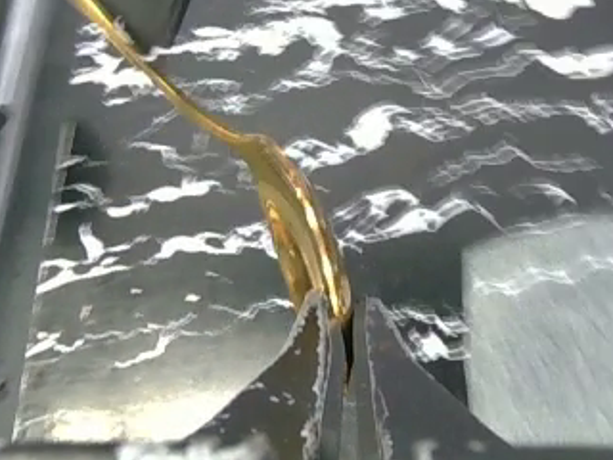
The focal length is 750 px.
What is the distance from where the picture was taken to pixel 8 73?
1.556 feet

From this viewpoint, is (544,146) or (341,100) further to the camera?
(341,100)

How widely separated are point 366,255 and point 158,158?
13.4cm

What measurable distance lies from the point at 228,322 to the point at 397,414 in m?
0.283

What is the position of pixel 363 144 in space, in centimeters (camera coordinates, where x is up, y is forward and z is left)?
(4.6, 40.0, -3.1)

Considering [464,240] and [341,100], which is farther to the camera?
[341,100]

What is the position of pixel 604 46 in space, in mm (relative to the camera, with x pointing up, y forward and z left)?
(102, 403, -165)

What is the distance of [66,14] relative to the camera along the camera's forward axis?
49.3 centimetres

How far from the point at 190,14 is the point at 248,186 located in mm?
140

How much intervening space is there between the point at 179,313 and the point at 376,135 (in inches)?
5.44

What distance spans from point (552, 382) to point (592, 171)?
123mm

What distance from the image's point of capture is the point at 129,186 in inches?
16.32

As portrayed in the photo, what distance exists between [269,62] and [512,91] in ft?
0.465

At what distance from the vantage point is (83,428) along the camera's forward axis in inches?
13.83

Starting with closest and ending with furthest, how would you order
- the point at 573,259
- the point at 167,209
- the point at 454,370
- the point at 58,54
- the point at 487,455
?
the point at 487,455 < the point at 573,259 < the point at 454,370 < the point at 167,209 < the point at 58,54

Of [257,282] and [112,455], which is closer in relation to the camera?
[112,455]

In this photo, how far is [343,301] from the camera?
0.449ft

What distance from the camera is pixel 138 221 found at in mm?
402

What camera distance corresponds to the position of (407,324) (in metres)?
0.346

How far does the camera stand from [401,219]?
14.71 inches

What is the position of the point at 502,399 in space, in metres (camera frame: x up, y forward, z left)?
(-0.068, 0.297, -0.079)

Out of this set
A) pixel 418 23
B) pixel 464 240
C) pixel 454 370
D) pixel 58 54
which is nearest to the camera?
pixel 454 370

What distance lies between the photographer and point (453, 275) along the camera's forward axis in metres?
0.354
